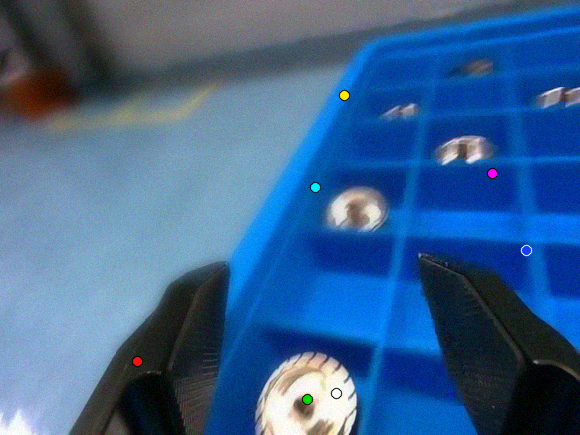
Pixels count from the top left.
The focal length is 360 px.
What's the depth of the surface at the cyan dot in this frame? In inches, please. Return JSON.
{"result_in": 7.9}

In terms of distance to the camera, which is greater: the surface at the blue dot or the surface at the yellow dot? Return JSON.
{"result": "surface at the yellow dot"}

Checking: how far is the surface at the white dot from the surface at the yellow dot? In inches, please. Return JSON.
{"result_in": 7.3}

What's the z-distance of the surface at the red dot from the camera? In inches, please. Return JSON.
{"result_in": 2.5}

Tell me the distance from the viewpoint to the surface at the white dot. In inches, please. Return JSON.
{"result_in": 5.3}

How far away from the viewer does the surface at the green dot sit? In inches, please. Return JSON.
{"result_in": 5.4}

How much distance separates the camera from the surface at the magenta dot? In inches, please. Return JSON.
{"result_in": 7.5}

